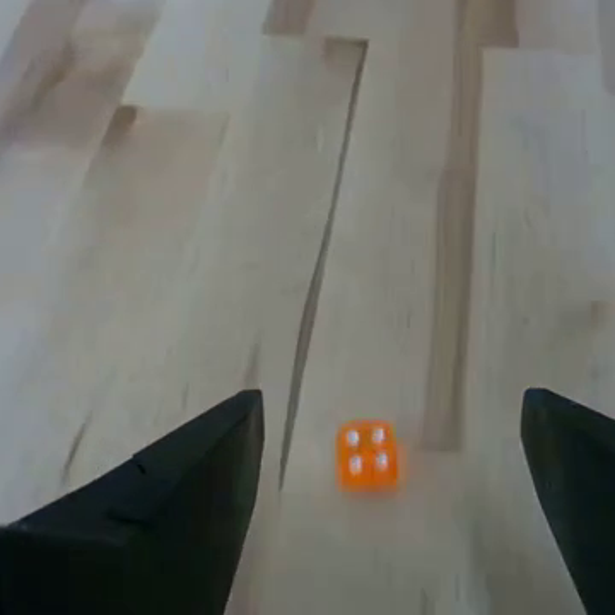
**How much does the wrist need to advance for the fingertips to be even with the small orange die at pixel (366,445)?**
0.8 in ahead.

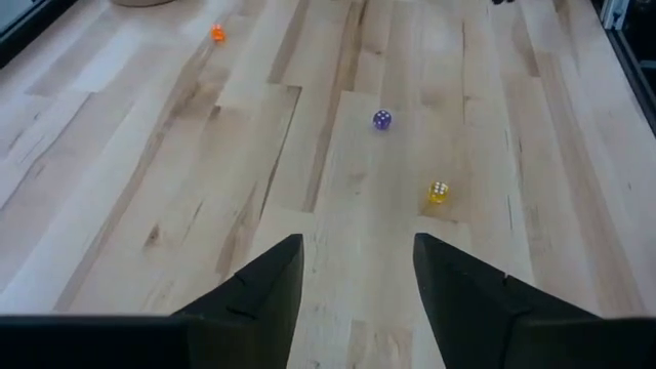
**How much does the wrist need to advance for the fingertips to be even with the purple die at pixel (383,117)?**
9.3 in ahead.

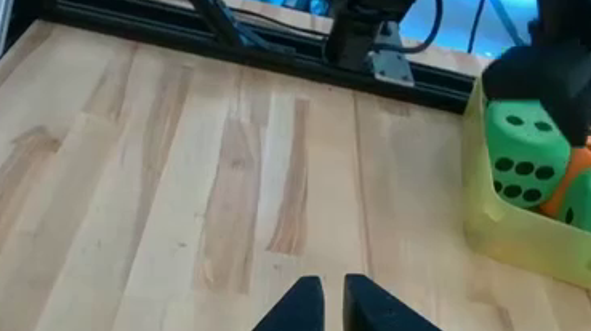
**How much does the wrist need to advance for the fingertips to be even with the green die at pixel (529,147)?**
14.6 in ahead.

